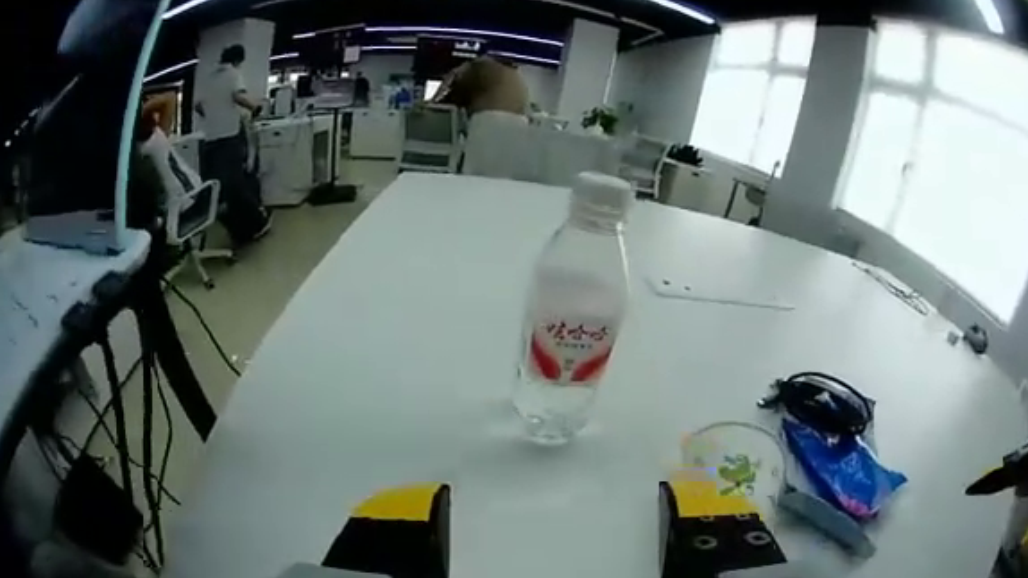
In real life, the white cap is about 30 millimeters long.
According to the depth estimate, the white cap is 174 millimeters from the camera.
